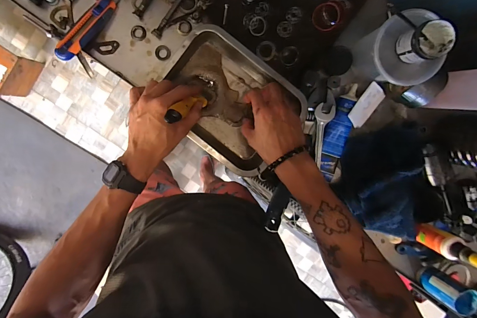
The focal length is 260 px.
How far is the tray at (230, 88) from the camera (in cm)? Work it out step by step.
Opposite edges: (192, 32), (304, 121)
Actual span ≈ 26.6 cm
Span in pixels = √((304 - 192)² + (121 - 32)²) = 143 px
Distance from the camera = focal length × actual span / span in pixels = 260 × 26.6 / 143 = 48.4 cm
